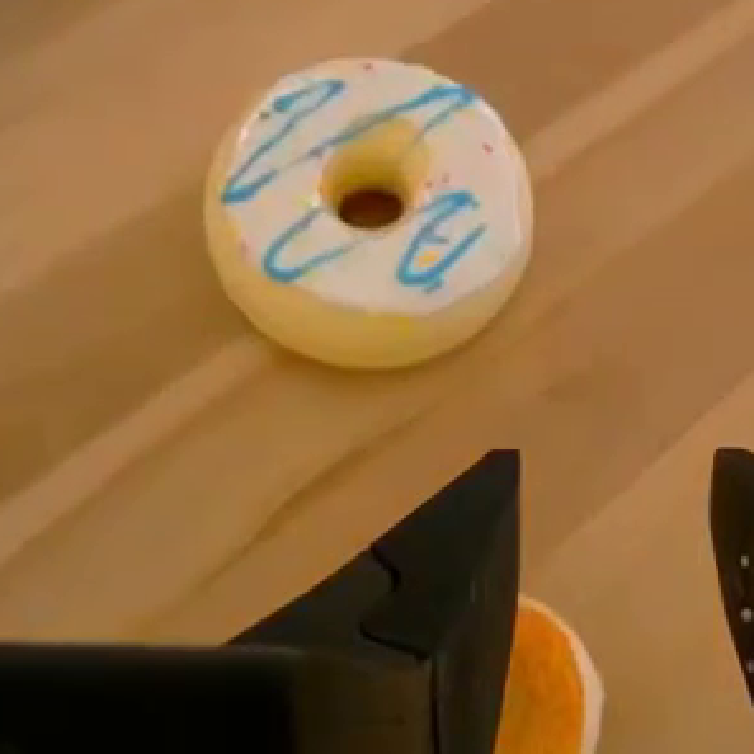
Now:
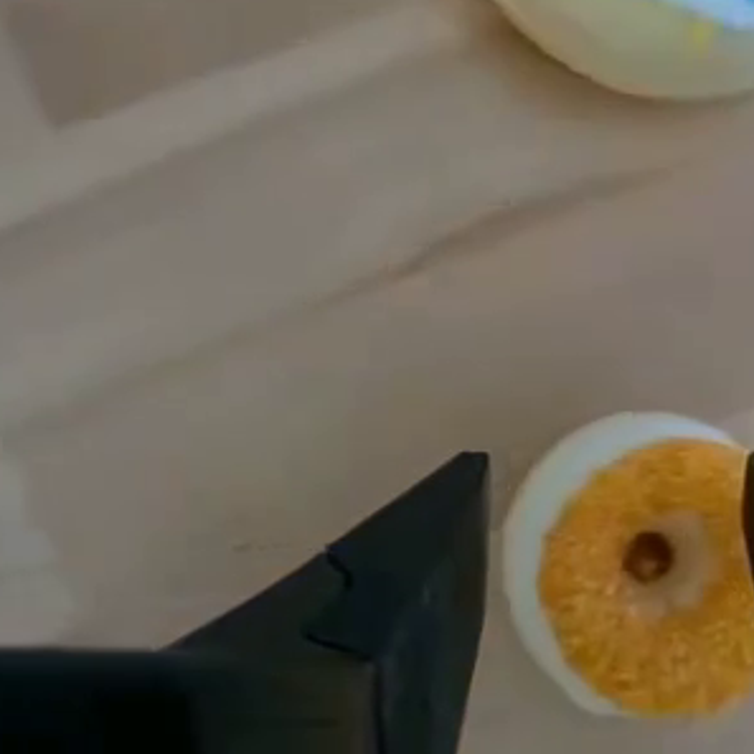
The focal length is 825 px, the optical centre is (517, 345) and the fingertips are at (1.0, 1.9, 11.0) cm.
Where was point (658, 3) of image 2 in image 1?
[367, 317]
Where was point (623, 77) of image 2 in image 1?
[375, 361]
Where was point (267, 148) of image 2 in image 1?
[134, 485]
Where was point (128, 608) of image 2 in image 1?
out of view
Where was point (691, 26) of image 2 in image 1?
[396, 322]
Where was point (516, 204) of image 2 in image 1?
[326, 468]
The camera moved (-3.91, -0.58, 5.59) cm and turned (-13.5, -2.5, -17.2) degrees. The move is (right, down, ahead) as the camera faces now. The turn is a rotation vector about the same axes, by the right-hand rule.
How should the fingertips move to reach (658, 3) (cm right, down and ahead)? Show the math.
In image 1: (367, 317)
Lens distortion: small
Without the rotation = (367, 317) rotated by (13.5, 2.5, 17.2) degrees = (443, 81)
Disparity in x = 443 - 658 = -215 px
Pixels from centre = 443 - 517 = -74 px
Depth = (focal length * move right - pixels from centre * move ahead) / disparity = (825 * (-3.91) - (-74) * 5.59) / (-215) = (-3225.75 - (-413.66)) / (-215) = -2812.09 / (-215) = 13.1 cm
Right of the camera = (x - centre x) * depth / focal length = (658 - 517) * 13.1 / 825 = 2.2 cm
Down from the camera = (y - centre y) * depth / focal length = (3 - 345) * 13.1 / 825 = -5.4 cm
From the fingertips = (right, down, depth) - fingertips = (2.2, -5.4, 13.1) - (1.0, 1.9, 11.0) = (1.2, -7.3, 2.1) cm
Between the fingers? no
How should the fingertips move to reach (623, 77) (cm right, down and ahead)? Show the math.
In image 1: (375, 361)
Lens distortion: small
Without the rotation = (375, 361) rotated by (13.5, 2.5, 17.2) degrees = (439, 128)
Disparity in x = 439 - 623 = -184 px
Pixels from centre = 439 - 517 = -78 px
Depth = (focal length * move right - pixels from centre * move ahead) / disparity = (825 * (-3.91) - (-78) * 5.59) / (-184) = (-3225.75 - (-436.02)) / (-184) = -2789.73 / (-184) = 15.2 cm
Right of the camera = (x - centre x) * depth / focal length = (623 - 517) * 15.2 / 825 = 2.0 cm
Down from the camera = (y - centre y) * depth / focal length = (77 - 345) * 15.2 / 825 = -4.9 cm
From the fingertips = (right, down, depth) - fingertips = (2.0, -4.9, 15.2) - (1.0, 1.9, 11.0) = (1.0, -6.8, 4.2) cm
Between the fingers? no
